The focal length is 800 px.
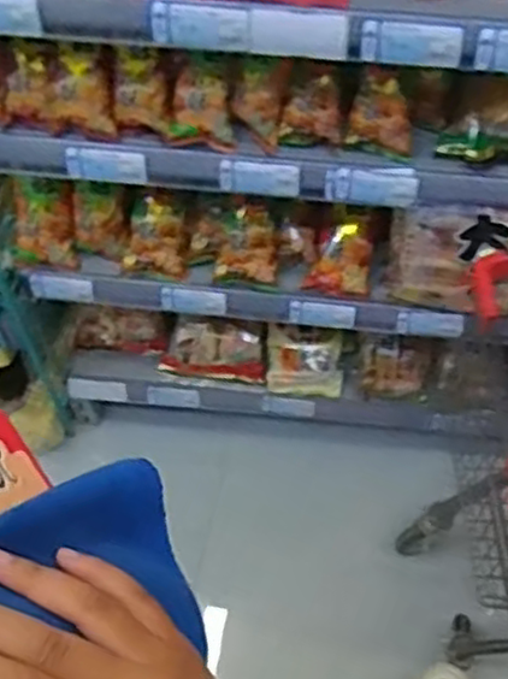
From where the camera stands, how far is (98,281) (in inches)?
49.43

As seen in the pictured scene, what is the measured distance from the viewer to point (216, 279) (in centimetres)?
120.1

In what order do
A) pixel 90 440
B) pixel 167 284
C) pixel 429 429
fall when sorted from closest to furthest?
1. pixel 167 284
2. pixel 429 429
3. pixel 90 440

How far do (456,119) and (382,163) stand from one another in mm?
102

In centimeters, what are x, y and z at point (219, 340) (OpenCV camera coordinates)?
(-6.1, 0.6, 149.2)

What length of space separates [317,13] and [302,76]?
5.63 inches

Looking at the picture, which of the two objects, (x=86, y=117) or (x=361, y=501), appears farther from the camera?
(x=361, y=501)

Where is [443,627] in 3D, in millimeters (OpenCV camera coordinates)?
(335, 510, 1345)

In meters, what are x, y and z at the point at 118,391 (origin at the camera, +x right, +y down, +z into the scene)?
(-0.252, 0.103, 1.532)

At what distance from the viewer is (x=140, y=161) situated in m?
1.02

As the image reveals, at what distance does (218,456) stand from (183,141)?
68.6 centimetres

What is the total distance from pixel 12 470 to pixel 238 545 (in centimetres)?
118.4

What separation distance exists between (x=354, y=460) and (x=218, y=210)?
52.8 cm

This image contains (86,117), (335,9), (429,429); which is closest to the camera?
(335,9)

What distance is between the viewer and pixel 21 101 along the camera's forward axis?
1023 mm

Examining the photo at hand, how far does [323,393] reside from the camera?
4.741 ft

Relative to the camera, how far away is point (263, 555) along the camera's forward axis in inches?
58.41

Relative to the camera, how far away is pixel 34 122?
1032mm

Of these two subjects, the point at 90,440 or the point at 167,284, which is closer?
the point at 167,284

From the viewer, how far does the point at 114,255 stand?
48.50 inches

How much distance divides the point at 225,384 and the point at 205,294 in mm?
323

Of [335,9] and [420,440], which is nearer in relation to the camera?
[335,9]

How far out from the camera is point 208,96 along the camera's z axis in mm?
949
